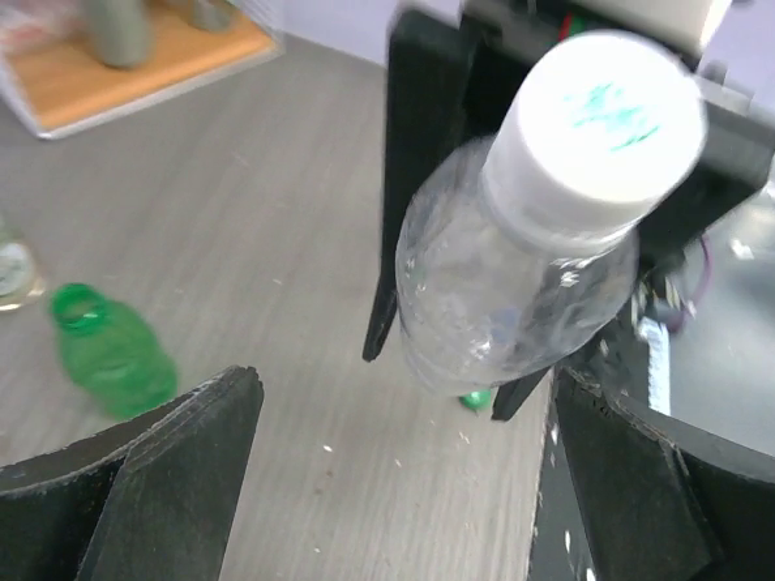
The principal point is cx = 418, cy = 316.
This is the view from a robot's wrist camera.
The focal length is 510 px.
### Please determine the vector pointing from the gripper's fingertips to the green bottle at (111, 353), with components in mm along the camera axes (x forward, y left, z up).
(177, 194, -6)

